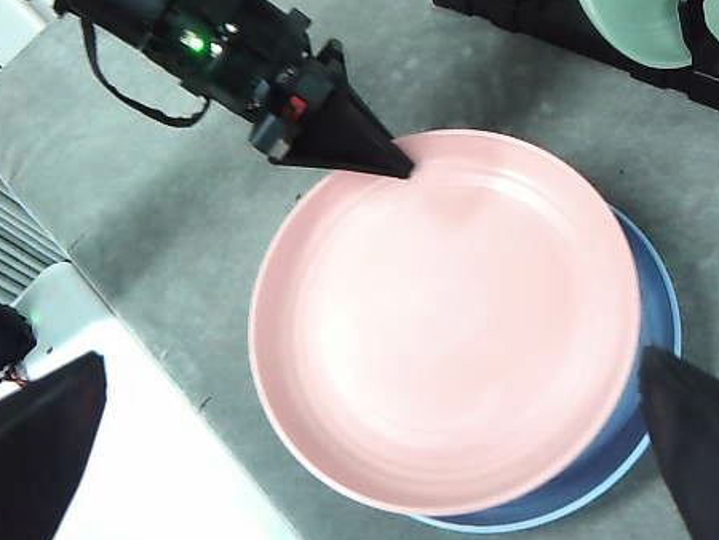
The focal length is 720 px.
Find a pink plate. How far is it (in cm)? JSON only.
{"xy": [448, 313], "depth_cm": 38.4}
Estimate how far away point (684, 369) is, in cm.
10.9
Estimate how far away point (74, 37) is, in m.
0.798
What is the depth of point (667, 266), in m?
0.393
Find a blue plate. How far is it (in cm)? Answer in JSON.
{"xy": [655, 296], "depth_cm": 36.8}
